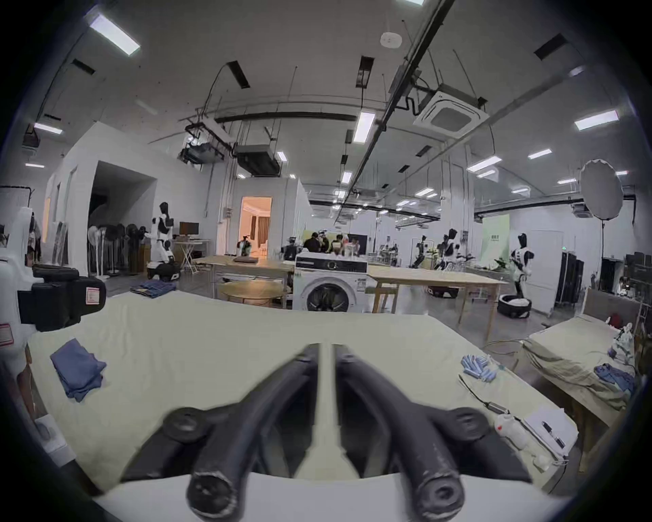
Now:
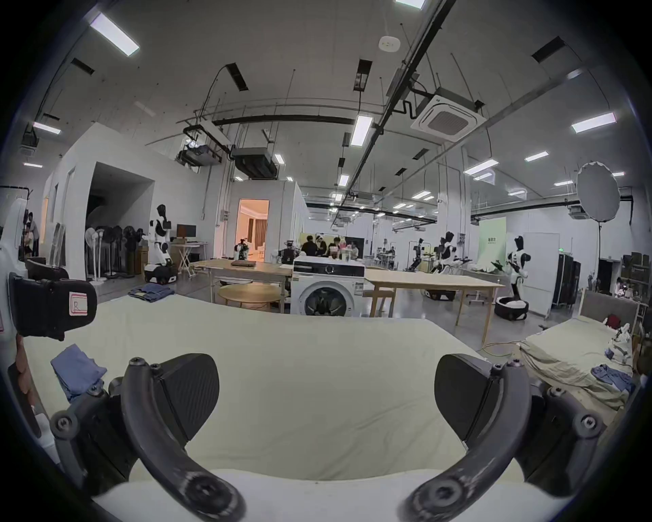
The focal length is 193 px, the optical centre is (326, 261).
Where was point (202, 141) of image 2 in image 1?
[204, 139]
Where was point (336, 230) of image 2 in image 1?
[339, 227]
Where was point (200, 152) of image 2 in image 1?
[202, 149]
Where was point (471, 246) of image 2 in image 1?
[474, 243]
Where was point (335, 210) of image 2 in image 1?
[338, 207]
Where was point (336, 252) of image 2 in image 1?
[338, 248]
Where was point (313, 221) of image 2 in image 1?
[316, 218]
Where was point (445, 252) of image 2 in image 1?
[448, 249]
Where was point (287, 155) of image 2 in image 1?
[290, 152]
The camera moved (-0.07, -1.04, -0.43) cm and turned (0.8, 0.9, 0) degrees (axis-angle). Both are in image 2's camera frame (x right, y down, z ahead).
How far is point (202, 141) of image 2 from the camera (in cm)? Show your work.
In image 1: (204, 139)
Lens distortion: too large to triangulate
Estimated depth: about 432.3 cm
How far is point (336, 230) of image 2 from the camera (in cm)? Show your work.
In image 1: (339, 227)
Lens distortion: small
With the camera's turn undone = (339, 227) rotated by (-0.8, -0.9, 0) degrees = (336, 230)
Shift in x = 336 - 336 = 0 px, too small to triangulate
Estimated depth: about 811.2 cm
